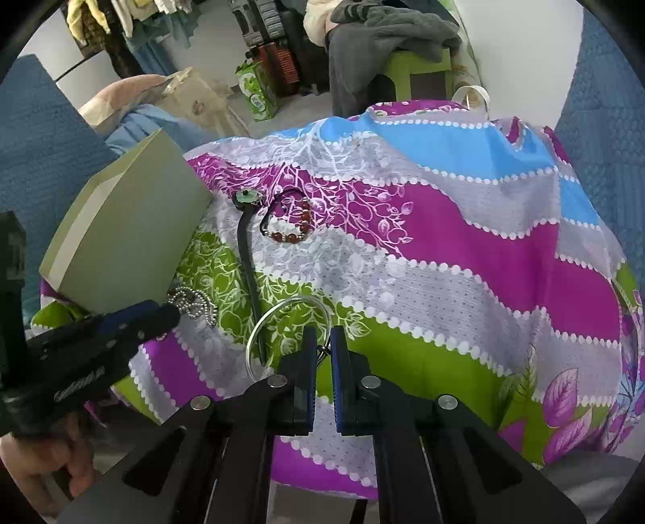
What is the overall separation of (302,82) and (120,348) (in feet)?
5.452

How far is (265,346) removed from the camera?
16.3cm

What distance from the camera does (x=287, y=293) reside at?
0.181 meters

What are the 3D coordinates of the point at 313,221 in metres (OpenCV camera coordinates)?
(-0.006, -0.040, 0.210)

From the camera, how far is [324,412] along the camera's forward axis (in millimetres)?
136

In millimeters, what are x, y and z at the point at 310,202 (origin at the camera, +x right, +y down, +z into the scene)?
(-9, -62, 222)

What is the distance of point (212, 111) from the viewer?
62.0 centimetres

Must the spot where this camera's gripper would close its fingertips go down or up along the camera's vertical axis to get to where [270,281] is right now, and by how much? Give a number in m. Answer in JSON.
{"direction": "up", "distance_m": 0.027}

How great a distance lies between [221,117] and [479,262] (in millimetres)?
847

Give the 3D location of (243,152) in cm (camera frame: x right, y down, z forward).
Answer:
(-9.9, -15.1, 28.4)

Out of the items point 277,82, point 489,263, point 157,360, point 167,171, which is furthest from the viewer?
point 277,82

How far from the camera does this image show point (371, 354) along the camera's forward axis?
0.149 meters

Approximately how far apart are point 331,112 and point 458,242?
1.229m

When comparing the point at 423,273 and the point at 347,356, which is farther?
the point at 423,273

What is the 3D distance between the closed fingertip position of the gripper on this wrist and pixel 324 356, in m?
0.029

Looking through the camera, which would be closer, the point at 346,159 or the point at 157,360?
the point at 157,360

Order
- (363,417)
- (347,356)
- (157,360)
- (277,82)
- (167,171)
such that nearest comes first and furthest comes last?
(363,417) < (347,356) < (157,360) < (167,171) < (277,82)

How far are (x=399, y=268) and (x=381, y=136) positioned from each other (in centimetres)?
15.1

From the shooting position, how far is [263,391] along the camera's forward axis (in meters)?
0.074

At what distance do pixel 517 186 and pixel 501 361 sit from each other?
146 mm

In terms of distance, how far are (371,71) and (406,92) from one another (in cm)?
9.9

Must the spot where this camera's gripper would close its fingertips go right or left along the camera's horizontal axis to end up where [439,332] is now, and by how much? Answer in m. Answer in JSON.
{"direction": "right", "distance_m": 0.073}

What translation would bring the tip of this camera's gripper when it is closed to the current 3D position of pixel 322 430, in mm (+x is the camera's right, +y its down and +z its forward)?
(0, 63, 1)

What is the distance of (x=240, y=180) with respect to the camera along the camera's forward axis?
263 millimetres

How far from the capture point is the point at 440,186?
188mm

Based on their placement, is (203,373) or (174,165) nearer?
(203,373)

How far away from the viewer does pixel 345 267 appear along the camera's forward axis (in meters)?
0.183
